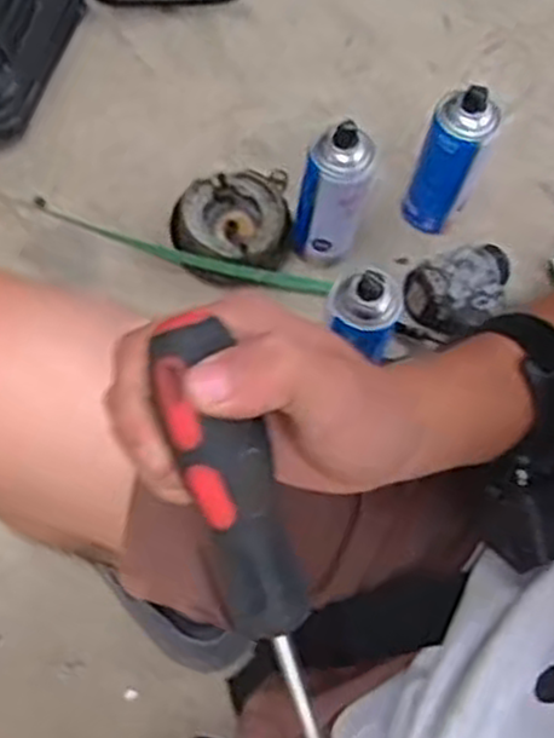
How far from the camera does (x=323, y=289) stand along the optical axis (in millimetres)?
986

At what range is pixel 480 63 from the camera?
1.183 meters

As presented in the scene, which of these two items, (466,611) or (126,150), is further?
(126,150)

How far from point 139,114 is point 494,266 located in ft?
1.463

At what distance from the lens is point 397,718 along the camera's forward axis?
41.2cm

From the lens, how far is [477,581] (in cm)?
41.4

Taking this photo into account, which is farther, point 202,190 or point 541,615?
point 202,190

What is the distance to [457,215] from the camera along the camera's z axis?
1.028 metres

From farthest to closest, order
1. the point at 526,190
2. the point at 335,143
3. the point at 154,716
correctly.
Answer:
the point at 526,190 > the point at 335,143 > the point at 154,716

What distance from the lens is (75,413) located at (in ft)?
1.411

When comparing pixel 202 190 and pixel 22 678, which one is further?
pixel 202 190

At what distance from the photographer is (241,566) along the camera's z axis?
0.289m

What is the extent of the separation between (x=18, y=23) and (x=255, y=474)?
811 millimetres

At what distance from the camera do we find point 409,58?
117.2 centimetres

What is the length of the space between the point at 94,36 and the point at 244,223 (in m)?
0.336

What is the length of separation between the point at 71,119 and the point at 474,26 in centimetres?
52.6

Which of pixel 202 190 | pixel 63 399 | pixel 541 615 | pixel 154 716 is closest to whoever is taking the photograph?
pixel 541 615

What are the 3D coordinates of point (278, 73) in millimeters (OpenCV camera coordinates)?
(1, -360, 1146)

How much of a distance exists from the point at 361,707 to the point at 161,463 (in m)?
0.202

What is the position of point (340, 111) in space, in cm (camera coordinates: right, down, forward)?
(7.6, -31.0, 113.5)

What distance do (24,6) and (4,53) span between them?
64 millimetres

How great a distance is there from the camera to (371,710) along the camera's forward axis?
42.2 cm

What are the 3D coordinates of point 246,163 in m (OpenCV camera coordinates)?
(-0.037, -0.237, 1.079)
